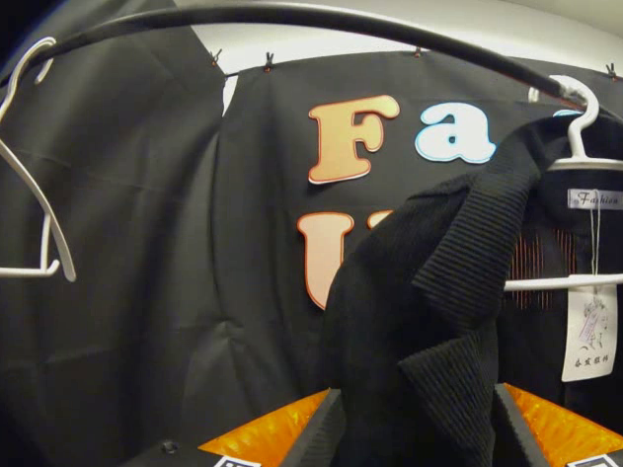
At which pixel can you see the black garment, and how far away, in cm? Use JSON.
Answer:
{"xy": [419, 325], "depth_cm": 18.2}

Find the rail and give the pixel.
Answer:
[300, 17]

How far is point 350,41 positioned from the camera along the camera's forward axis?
1.068m

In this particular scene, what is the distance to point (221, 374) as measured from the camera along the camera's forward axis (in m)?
0.859

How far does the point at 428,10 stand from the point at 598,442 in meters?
2.185

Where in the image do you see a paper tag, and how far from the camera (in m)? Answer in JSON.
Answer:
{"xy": [589, 347], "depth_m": 0.147}

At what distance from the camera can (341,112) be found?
949 mm

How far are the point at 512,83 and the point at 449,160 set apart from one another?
426mm

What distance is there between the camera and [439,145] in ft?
2.712

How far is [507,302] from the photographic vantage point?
0.592 ft

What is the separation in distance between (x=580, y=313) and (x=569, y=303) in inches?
0.52

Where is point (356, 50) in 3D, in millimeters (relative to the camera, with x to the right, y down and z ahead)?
(107, -796, 1031)

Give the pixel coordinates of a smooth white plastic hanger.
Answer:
(594, 279)

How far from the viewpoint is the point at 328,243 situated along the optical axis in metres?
0.881

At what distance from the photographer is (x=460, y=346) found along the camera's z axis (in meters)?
0.138

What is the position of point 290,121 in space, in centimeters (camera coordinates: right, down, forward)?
(-9.1, -41.4, 100.3)

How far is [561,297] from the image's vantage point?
0.164 meters

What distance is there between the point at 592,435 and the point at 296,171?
95.6cm

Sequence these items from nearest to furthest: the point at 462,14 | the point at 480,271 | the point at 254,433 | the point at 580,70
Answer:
the point at 254,433
the point at 480,271
the point at 580,70
the point at 462,14

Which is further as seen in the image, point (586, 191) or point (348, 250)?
point (348, 250)

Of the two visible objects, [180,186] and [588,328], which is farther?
[180,186]
